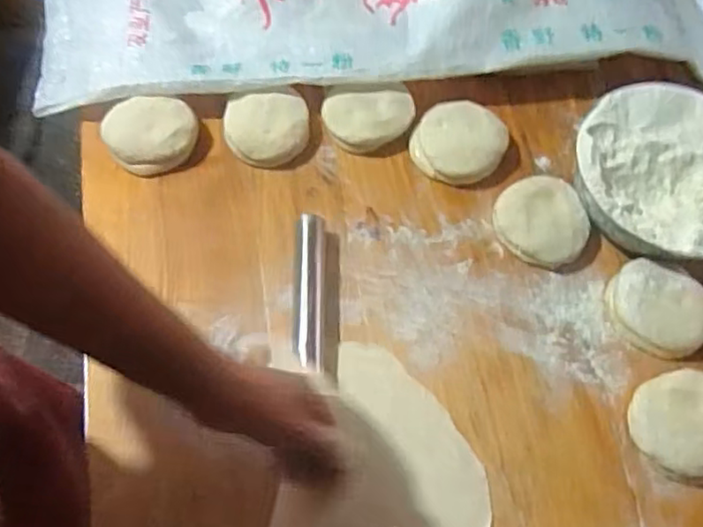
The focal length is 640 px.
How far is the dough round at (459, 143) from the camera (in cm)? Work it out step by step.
Endpoints: (409, 143), (509, 143)
Actual span ≈ 11.1 cm
Apparent span = 509 - 409 = 100 px
Depth = focal length * actual span / apparent span = 640 * 11.1 / 100 = 71.0 cm
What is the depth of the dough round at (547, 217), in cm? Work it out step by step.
Endpoints: (492, 223), (590, 223)
Actual span ≈ 10.3 cm
Apparent span = 590 - 492 = 98 px
Depth = focal length * actual span / apparent span = 640 * 10.3 / 98 = 67.3 cm
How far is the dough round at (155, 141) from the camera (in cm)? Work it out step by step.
Endpoints: (100, 136), (199, 136)
Actual span ≈ 10.9 cm
Apparent span = 199 - 100 = 99 px
Depth = focal length * actual span / apparent span = 640 * 10.9 / 99 = 70.5 cm
